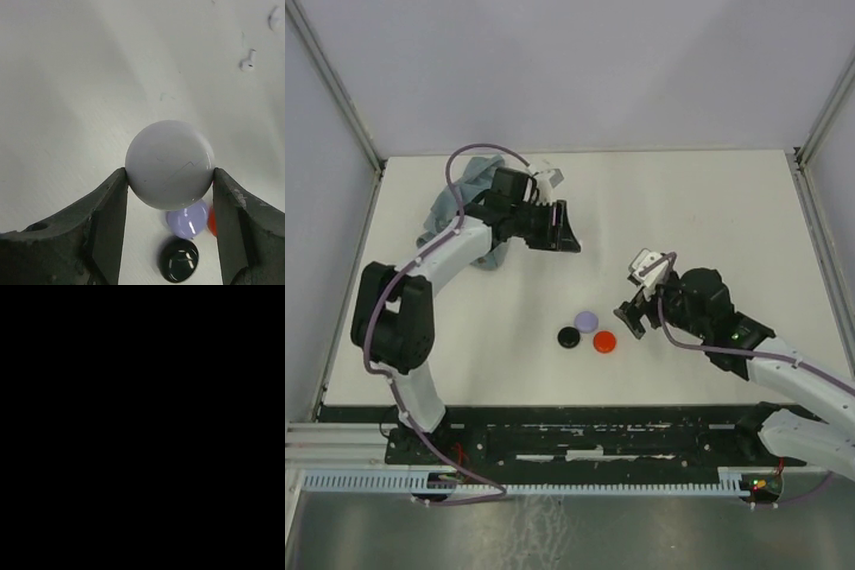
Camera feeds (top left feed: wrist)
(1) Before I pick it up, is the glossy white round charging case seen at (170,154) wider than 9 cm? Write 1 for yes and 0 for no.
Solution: 0
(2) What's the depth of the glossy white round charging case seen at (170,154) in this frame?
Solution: 0.134 m.
